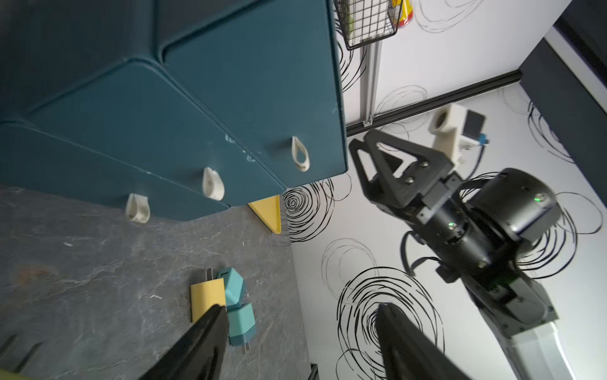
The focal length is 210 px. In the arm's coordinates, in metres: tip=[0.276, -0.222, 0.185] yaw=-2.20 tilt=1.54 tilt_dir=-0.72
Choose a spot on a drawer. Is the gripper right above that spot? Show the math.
Drawer: pixel (256, 65)
Spot straight below the gripper: (10, 370)
Offset right in the picture ≈ -0.090 m (measured parallel to the ground, though from here the point appears right of the landing spot)
Offset up in the picture ≈ 0.058 m
Picture right, in the arm's axes = (cos(yaw), sin(yaw)) = (cos(-2.20), sin(-2.20)) = (-0.589, -0.808)
Picture up, in the arm's axes = (-sin(yaw), cos(yaw)) = (0.808, -0.589)
Move = offset right × picture right + offset up × picture up = -0.090 × (-0.589, -0.808) + 0.058 × (0.808, -0.589) = (0.100, 0.039) m
New position = tip + move = (0.276, -0.222) + (0.100, 0.039) = (0.376, -0.183) m
Length of the move = √(0.100² + 0.039²) = 0.107 m
Lined up (within 0.02 m)? 0.107 ≥ 0.02, so no
